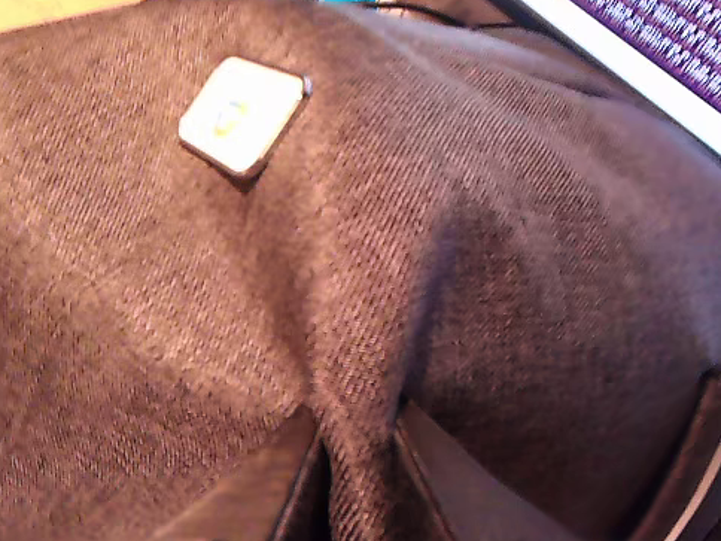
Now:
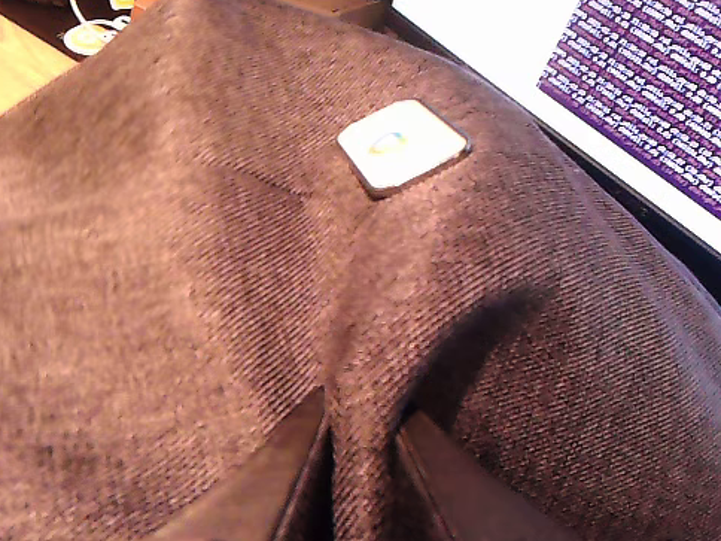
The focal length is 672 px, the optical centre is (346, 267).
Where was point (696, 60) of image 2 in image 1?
out of view
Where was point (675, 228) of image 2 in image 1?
[695, 142]
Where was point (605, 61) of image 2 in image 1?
out of view
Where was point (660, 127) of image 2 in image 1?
[686, 30]
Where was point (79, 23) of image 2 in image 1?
out of view
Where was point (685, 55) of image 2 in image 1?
out of view
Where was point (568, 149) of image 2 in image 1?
[583, 58]
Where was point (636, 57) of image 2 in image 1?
out of view
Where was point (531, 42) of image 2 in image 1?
out of view
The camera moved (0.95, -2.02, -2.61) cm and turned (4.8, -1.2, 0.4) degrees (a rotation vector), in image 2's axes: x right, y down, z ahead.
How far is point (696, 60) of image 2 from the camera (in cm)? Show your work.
Match in image 1: out of view, so can't triangulate
Depth by eye: about 42.9 cm
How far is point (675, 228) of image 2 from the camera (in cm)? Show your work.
Match in image 1: (695, 142)
Lens distortion: small
With the camera's turn undone = (695, 142) rotated by (-4.8, 1.2, -0.4) degrees = (708, 196)
Shift in x = 708 - 675 = 33 px
Pixels from centre = 708 - 346 = 362 px
Depth = (focal length * move right - pixels from centre * move ahead) / shift = (672 * 0.95 - 362 * (-2.61)) / 33 = (638.4 - (-944.82)) / 33 = 1583.22 / 33 = 48.0 cm
